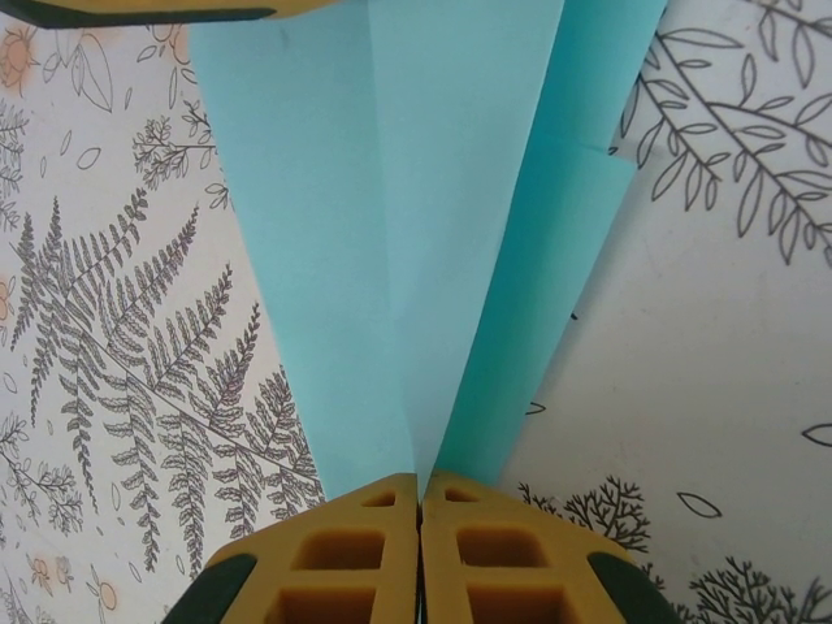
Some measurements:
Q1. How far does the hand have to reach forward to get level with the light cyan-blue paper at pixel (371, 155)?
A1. 0.029 m

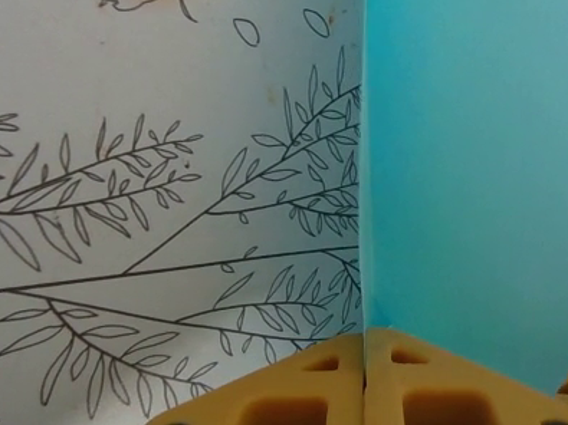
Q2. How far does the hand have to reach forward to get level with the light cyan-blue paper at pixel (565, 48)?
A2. 0.049 m

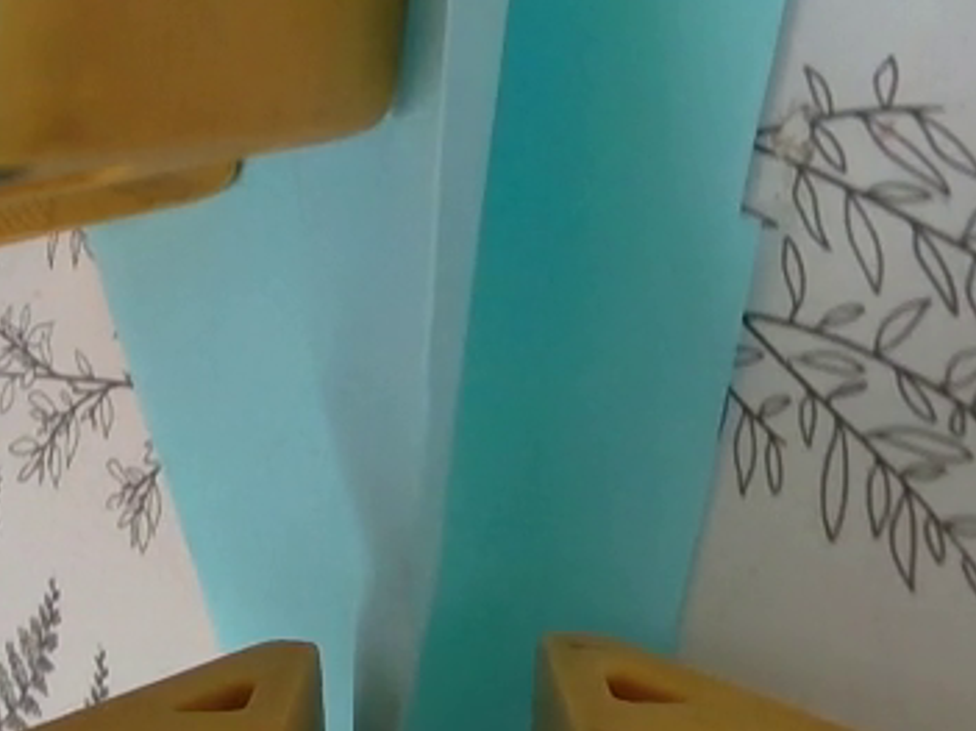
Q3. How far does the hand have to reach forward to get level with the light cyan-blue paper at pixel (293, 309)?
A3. 0.037 m

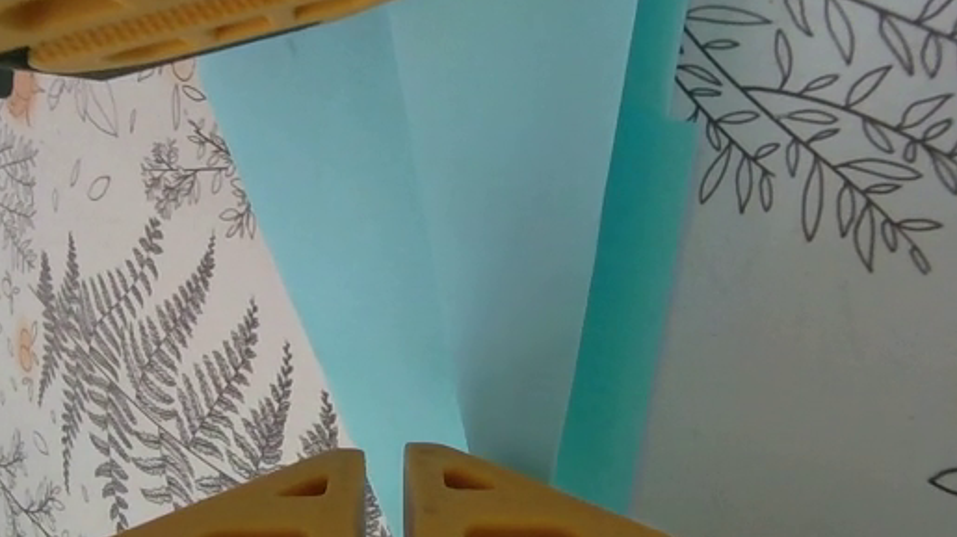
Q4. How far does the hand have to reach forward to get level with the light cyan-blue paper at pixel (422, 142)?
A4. 0.040 m

